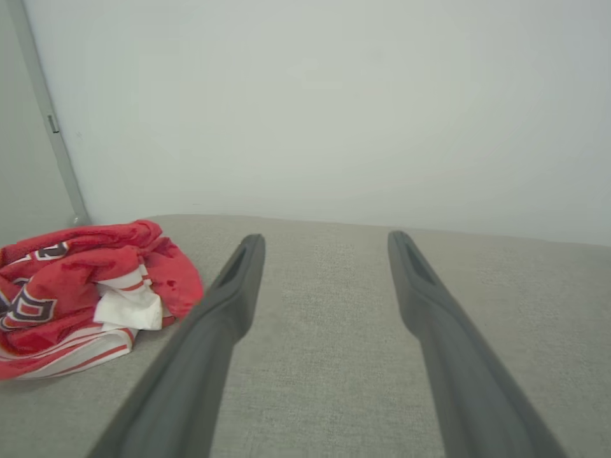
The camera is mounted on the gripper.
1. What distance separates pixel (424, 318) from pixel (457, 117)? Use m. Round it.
0.60 meters
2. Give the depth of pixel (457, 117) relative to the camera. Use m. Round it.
0.56 meters
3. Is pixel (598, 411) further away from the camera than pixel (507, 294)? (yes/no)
No
